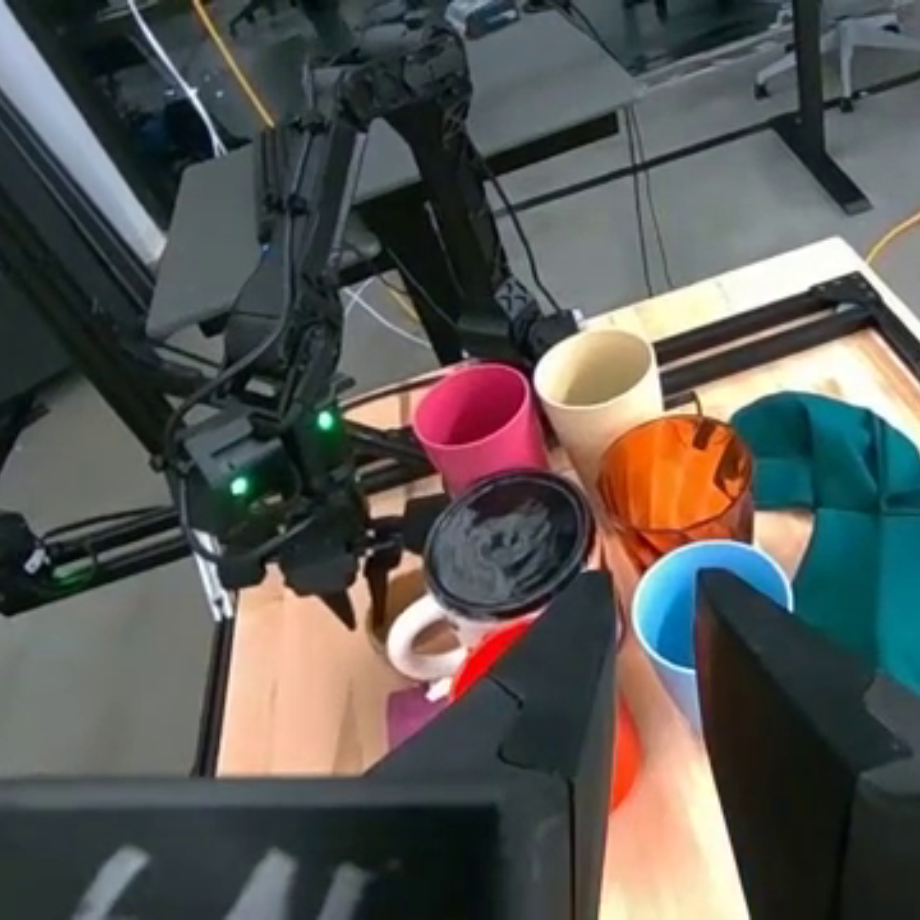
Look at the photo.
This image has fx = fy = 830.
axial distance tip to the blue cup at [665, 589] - 28.4 centimeters.
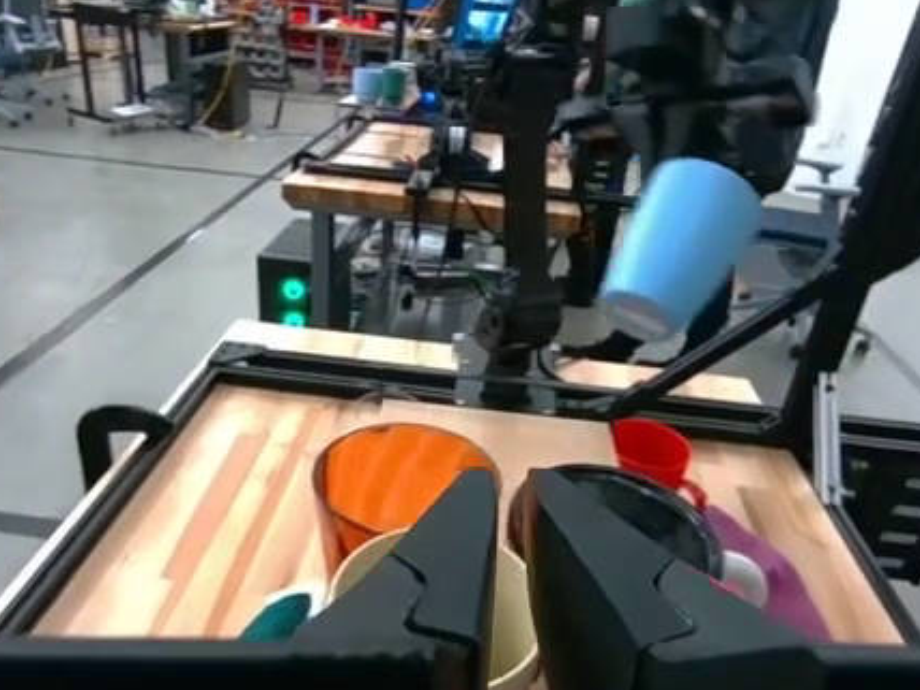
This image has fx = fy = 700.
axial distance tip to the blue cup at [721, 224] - 39.3 centimeters.
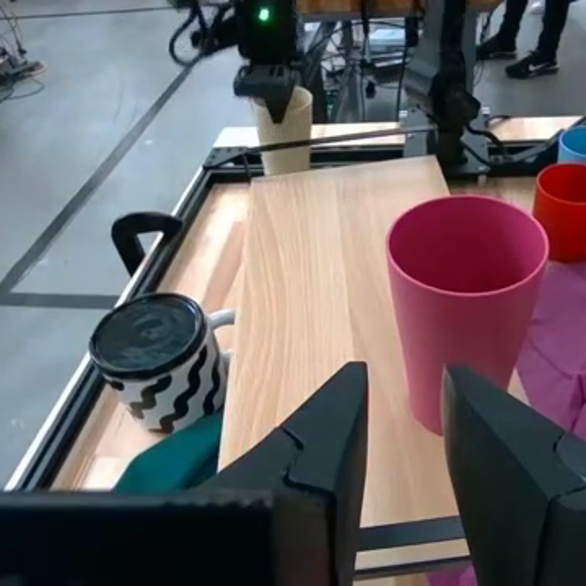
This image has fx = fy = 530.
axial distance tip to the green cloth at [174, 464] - 25.2 centimeters.
